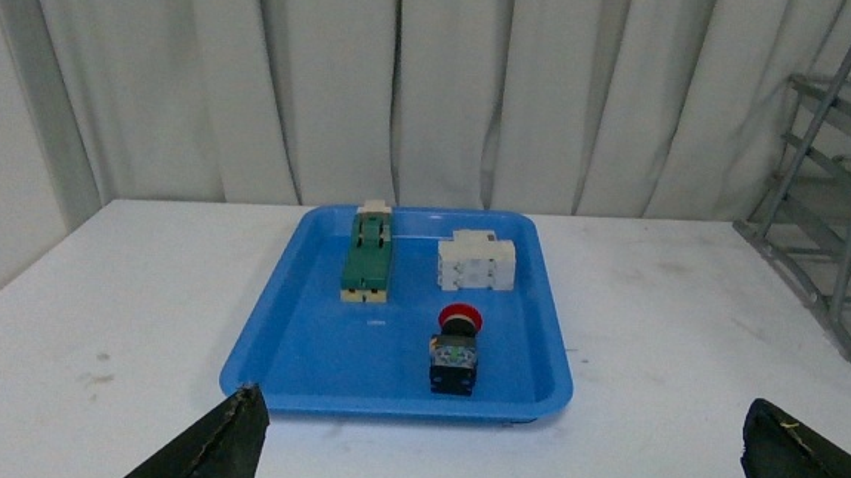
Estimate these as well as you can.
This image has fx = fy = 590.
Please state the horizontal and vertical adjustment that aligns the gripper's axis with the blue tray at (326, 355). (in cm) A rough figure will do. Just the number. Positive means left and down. 11, 25
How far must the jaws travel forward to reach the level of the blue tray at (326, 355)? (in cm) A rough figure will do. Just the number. 32
